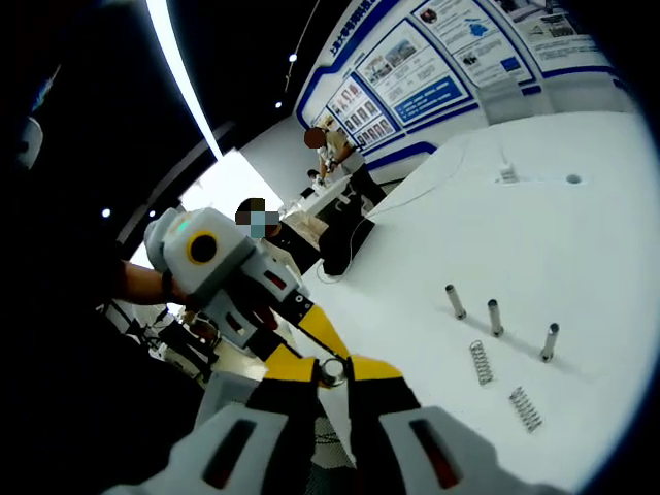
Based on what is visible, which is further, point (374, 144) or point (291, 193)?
point (291, 193)

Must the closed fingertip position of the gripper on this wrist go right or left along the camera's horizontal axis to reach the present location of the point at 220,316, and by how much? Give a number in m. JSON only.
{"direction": "left", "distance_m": 0.099}

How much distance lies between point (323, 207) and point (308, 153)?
285.3 cm

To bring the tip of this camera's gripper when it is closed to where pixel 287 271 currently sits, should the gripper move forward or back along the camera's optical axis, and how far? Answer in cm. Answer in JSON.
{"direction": "forward", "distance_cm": 4.7}

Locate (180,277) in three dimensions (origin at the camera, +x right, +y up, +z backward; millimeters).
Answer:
(-118, -17, -137)

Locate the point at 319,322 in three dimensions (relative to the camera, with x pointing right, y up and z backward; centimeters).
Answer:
(-1.0, -4.6, -14.4)

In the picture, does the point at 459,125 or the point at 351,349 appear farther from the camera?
the point at 459,125

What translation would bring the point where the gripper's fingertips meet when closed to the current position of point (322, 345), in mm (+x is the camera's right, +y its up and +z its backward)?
(-12, 0, -14)

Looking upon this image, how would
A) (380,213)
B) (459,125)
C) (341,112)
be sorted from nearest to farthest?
(380,213) → (459,125) → (341,112)

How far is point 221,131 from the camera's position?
3249 millimetres

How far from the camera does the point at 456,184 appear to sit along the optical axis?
0.523m

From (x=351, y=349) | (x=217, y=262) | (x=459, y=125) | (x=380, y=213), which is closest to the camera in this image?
(x=217, y=262)

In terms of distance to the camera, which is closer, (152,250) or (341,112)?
(152,250)

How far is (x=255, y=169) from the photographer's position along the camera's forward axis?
4.196m

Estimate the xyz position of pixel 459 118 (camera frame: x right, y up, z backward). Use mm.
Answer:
(1316, 1445, -1659)

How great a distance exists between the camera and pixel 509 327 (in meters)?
0.180

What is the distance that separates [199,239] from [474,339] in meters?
0.298

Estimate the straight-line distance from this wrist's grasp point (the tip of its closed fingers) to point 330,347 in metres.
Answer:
0.010

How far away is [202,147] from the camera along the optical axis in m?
3.149

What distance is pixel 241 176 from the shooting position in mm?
4119

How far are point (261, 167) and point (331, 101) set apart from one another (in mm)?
2082

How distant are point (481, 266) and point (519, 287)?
0.080 metres

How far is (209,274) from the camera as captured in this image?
0.506ft

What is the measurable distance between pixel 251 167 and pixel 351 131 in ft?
7.377

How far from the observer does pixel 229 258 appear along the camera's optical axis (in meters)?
0.165

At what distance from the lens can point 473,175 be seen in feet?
1.593

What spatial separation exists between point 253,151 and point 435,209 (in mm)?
4666
